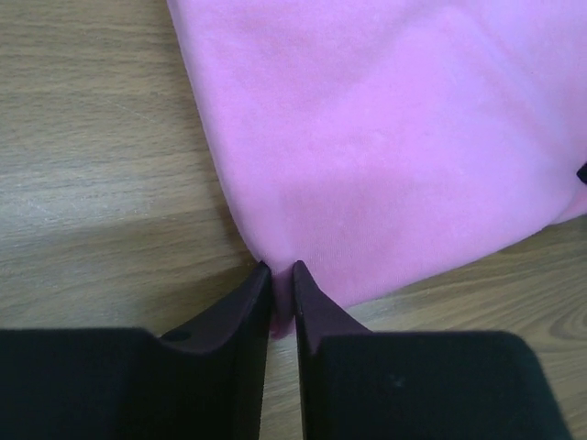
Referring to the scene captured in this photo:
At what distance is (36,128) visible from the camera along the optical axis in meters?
0.125

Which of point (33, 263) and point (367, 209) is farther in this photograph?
point (367, 209)

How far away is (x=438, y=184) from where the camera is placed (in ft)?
0.561

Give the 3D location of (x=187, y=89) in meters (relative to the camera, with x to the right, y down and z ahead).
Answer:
(-0.043, -0.054, 0.142)

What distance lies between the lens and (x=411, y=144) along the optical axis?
0.167 meters

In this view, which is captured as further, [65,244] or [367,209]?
[367,209]

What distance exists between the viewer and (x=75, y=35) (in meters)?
0.129

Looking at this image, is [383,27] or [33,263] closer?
[33,263]

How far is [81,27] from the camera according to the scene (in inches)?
5.10

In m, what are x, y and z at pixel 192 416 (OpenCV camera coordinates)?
(-0.015, 0.029, 0.053)

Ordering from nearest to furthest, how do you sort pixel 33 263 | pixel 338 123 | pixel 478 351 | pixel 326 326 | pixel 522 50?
pixel 478 351
pixel 326 326
pixel 33 263
pixel 338 123
pixel 522 50

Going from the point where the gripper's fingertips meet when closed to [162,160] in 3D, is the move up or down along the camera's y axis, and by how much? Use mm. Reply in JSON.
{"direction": "up", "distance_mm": 43}

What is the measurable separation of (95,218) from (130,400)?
114mm

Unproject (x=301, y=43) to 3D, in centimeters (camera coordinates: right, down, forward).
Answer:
(0.2, -7.6, 15.0)

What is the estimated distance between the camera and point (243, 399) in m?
0.078

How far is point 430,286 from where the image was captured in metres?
0.182

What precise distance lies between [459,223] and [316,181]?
7.5 cm

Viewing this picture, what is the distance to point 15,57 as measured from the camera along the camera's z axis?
0.404 ft

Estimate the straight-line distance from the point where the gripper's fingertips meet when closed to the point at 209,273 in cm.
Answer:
2.9

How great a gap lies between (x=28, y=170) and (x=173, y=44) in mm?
71

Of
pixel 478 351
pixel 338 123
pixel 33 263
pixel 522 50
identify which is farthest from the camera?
pixel 522 50

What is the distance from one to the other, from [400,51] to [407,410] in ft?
0.554

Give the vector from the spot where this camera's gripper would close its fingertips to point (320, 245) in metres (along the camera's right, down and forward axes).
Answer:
(0.017, -0.010, 0.004)

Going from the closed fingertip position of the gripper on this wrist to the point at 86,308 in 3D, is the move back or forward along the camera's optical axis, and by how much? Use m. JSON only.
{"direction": "back", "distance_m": 0.018}

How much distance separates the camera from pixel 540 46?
0.196 metres

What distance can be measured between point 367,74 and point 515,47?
0.094 metres

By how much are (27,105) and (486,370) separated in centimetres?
15.4
